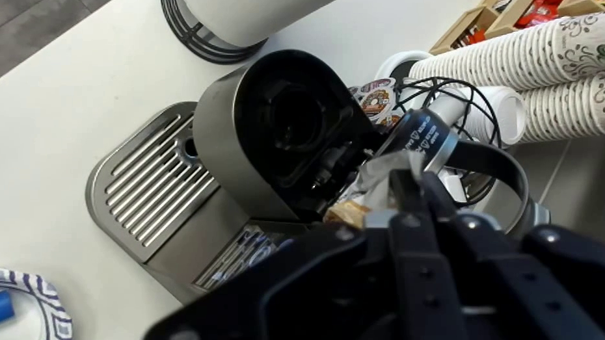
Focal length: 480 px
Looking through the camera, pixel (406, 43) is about 88.7 cm away.
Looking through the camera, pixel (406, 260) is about 10.3 cm away.
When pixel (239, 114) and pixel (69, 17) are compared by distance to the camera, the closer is pixel (239, 114).
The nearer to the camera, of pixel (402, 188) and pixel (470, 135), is pixel (402, 188).
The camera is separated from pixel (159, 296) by 61.8 cm.
